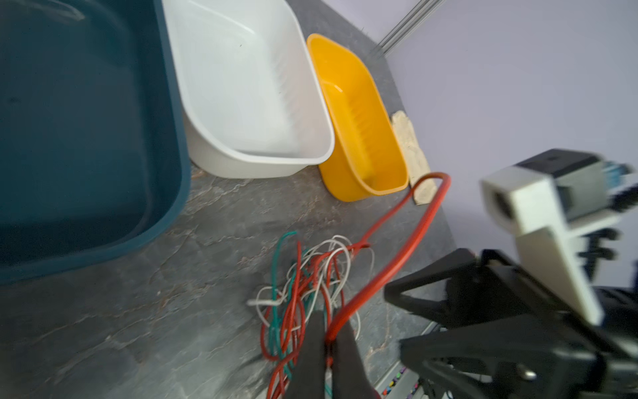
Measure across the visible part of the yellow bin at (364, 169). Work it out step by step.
Actual size ~ 24.0 cm
Opposite edges: (320, 35), (371, 195)
Size in pixels = sqrt((371 - 320)**2 + (195 - 35)**2) = 168 px
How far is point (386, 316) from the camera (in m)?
0.330
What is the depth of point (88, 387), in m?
0.137
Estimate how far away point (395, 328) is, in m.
0.334
